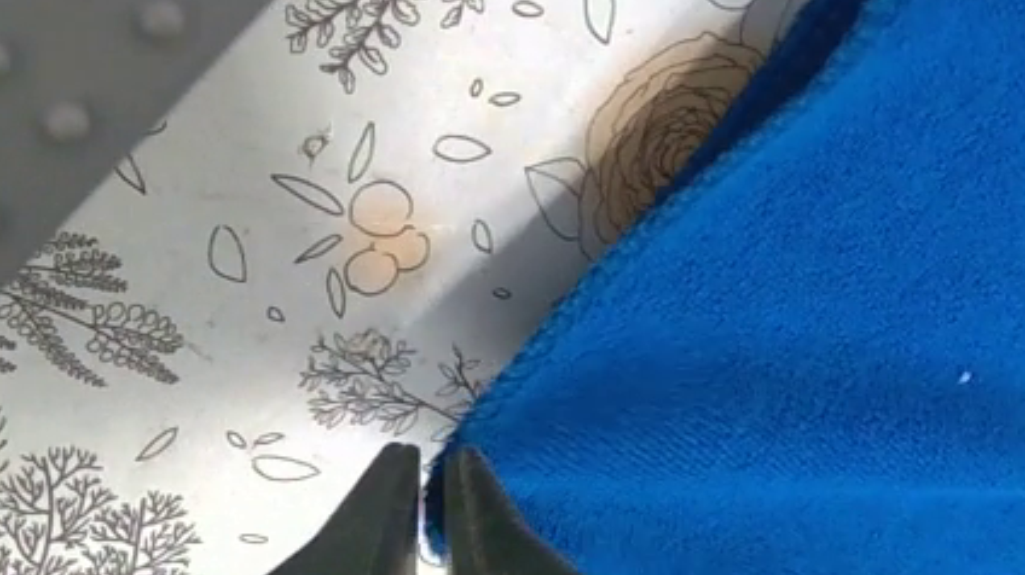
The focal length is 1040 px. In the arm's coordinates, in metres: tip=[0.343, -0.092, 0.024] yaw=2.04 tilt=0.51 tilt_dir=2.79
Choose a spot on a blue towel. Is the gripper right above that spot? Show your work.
Blue towel: pixel (944, 404)
Going straight down, the gripper lands at: (383, 395)
Offset right in the picture: about 0.112 m
Offset up in the picture: about -0.023 m
Picture right, in the arm's axes = (cos(yaw), sin(yaw)) = (cos(2.04), sin(2.04)) = (-0.452, 0.892)
Picture up, in the arm's axes = (-sin(yaw), cos(yaw)) = (-0.892, -0.452)
Move = offset right * picture right + offset up * picture up = 0.112 * (-0.452, 0.892) + (-0.023) * (-0.892, -0.452) = (-0.030, 0.110) m
Goal = tip + move = (0.343, -0.092) + (-0.030, 0.110) = (0.313, 0.018) m
Length of the move = sqrt((-0.030)^2 + 0.110^2) = 0.114 m
Lined up (within 0.02 m)? 0.114 >= 0.02, so no
